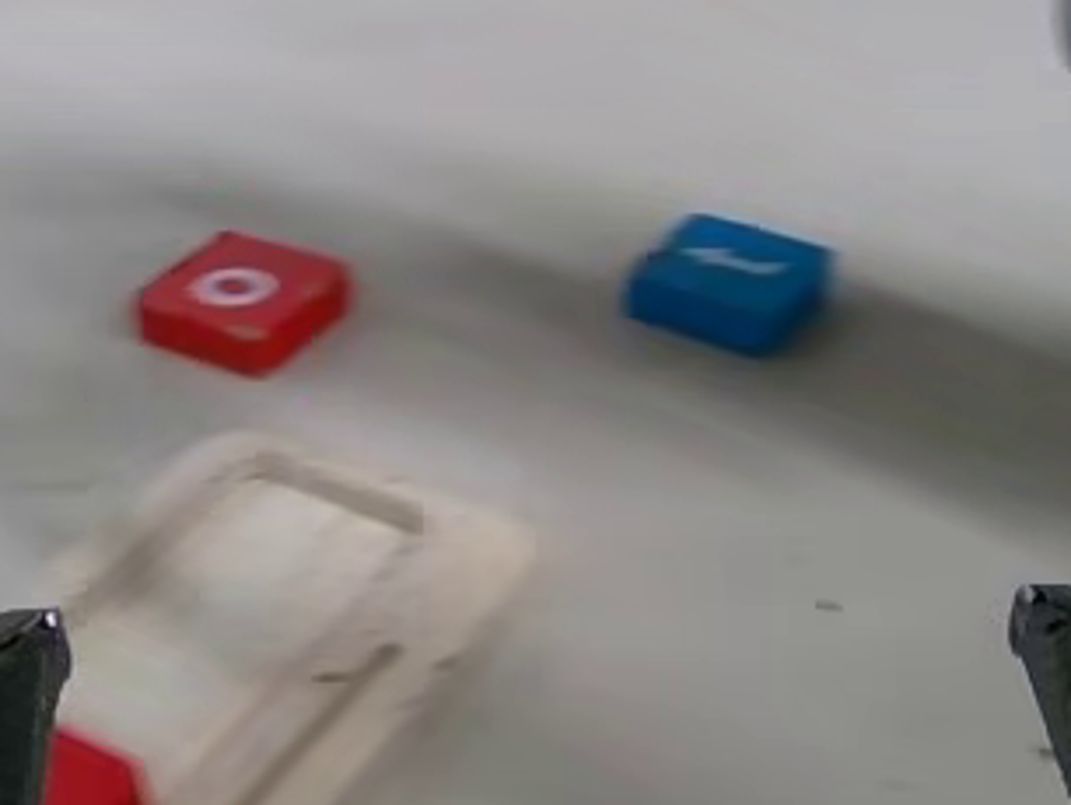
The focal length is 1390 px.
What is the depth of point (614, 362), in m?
0.255
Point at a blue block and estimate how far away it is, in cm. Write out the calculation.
Location: (740, 288)
Opposite edges: (645, 262), (824, 311)
Span in pixels = sqrt((824 - 645)^2 + (311 - 262)^2) = 186 px
Physical span ≈ 3.5 cm
Distance from the camera = focal length * physical span / span in pixels = 1390 * 3.5 / 186 = 26.2 cm
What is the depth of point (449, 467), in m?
0.231
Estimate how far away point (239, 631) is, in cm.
19.7
